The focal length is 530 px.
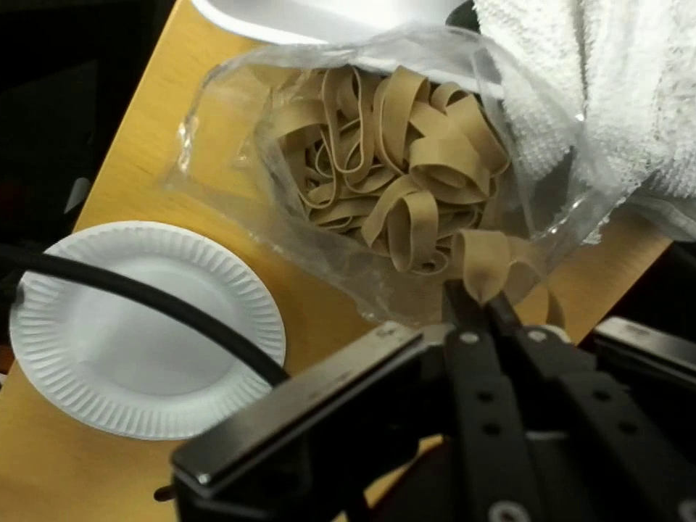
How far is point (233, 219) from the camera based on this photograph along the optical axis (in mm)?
428

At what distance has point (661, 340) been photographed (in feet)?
0.38

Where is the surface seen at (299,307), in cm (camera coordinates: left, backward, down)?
(4.4, -48.2, 4.1)

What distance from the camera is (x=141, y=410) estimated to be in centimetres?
51.8

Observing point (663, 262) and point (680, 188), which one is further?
point (663, 262)

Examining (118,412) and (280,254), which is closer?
(280,254)

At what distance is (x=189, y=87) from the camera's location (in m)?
0.39

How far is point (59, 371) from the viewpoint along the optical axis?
489 mm

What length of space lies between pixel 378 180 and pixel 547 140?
0.09 meters

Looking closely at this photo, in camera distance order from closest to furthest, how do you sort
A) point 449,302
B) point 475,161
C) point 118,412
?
point 449,302
point 475,161
point 118,412

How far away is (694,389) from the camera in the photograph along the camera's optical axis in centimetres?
10.3

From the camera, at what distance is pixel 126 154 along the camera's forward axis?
0.41 m

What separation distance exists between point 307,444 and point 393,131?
17.2cm

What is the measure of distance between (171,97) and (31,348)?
0.25 metres

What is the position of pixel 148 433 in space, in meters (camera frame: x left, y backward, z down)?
(0.189, -0.523, 0.166)

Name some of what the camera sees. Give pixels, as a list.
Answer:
- wide tan rubber band [484,259]

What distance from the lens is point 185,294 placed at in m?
0.47

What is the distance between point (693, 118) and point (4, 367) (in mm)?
567
